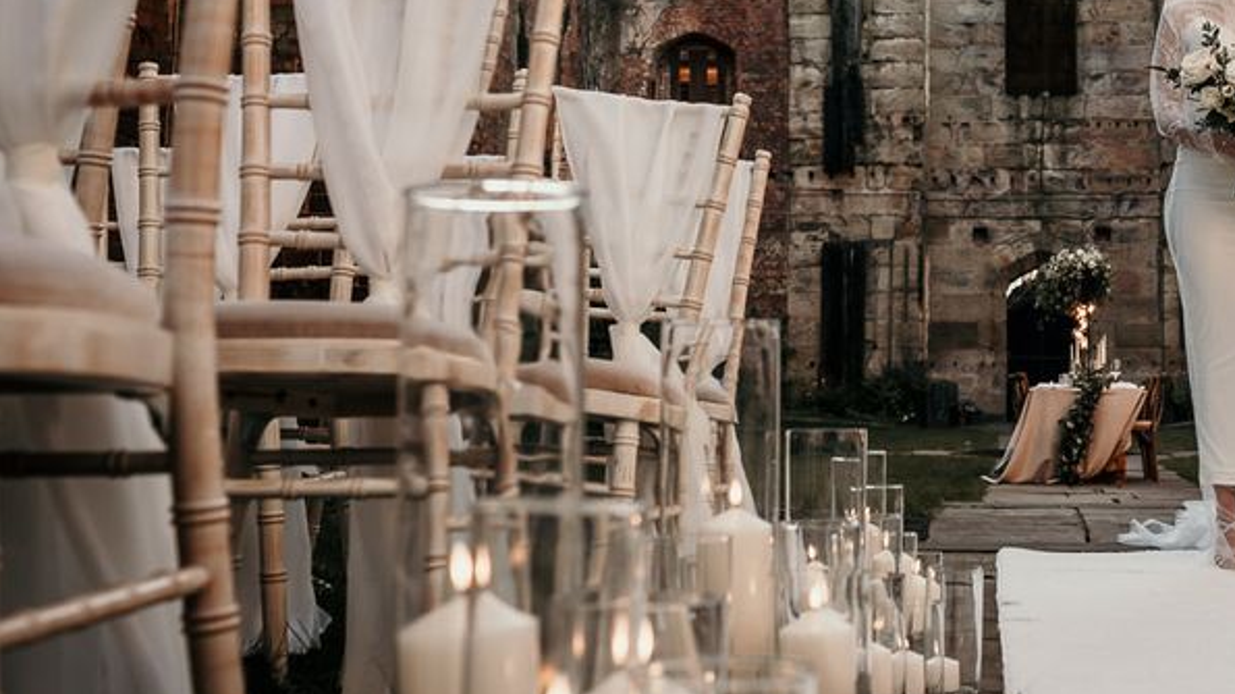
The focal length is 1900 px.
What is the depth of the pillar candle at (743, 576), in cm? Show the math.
Edges: (735, 507), (745, 664)
True size: about 20.0 cm
Size in pixels = sqrt((745 - 735)^2 + (664 - 507)^2) = 157 px
Distance from the camera = focal length * true size / size in pixels = 1900 * 20.0 / 157 = 242.0 cm
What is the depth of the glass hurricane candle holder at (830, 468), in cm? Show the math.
Edges: (825, 427), (825, 520)
True size: about 15.1 cm
Size in pixels = 520 - 427 = 93 px
Distance from the camera = focal length * true size / size in pixels = 1900 * 15.1 / 93 = 308.5 cm
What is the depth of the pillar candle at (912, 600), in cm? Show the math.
Edges: (915, 571), (913, 637)
True size: about 11.7 cm
Size in pixels = sqrt((915 - 913)^2 + (637 - 571)^2) = 66 px
Distance from the camera = focal length * true size / size in pixels = 1900 * 11.7 / 66 = 336.8 cm
